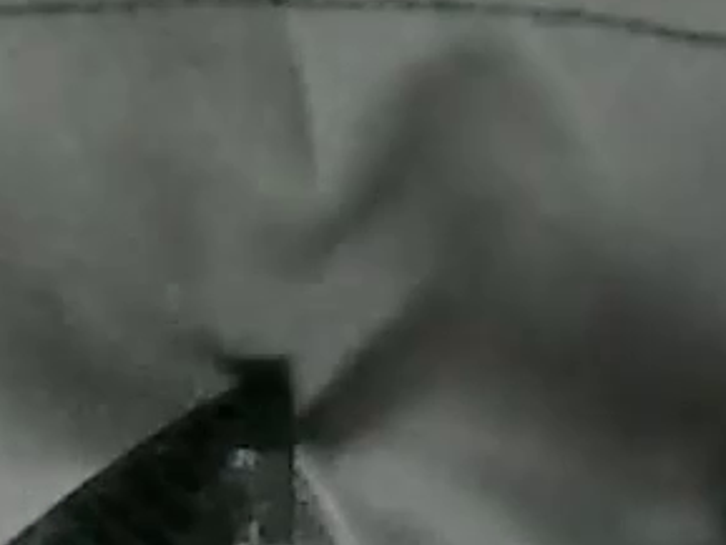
Distance, the dark shirt at x=531, y=59 to the surface at x=310, y=503 (inches)? Answer: My estimate is 2.1 inches.
Range to the surface at x=244, y=151 (inches)? Answer: The camera is 4.4 inches from the surface at x=244, y=151.
What is the depth value of the dark shirt at x=531, y=59 (inches)? Answer: Around 4.0 inches.
depth from camera for the surface at x=687, y=370
Give it in inches. Answer: I'd say 4.5 inches.
What's the camera's distance to the surface at x=305, y=61 (inches)? Answer: That's 4.2 inches.
How far is the surface at x=307, y=217 from where the picture was taken (inches)? Answer: Depth: 4.4 inches.
At what distance from the camera does the surface at x=252, y=257 appear (inches)? Answer: About 4.6 inches from the camera.
how far away is the surface at x=310, y=503 from the camera in this shot
Give it in inches. Answer: It's 4.9 inches away.
